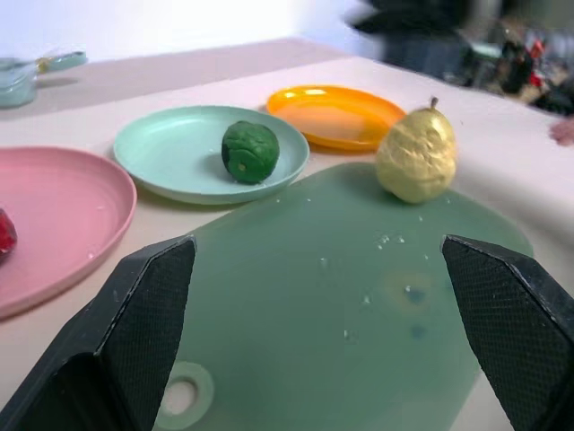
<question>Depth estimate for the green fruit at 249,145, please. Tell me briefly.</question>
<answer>Depth: 0.317 m.</answer>
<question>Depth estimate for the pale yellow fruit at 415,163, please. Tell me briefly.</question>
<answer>Depth: 0.303 m.</answer>
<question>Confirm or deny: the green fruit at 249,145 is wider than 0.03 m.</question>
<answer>yes</answer>
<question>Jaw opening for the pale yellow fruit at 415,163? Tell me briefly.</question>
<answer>Somewhere near 0.074 m.</answer>
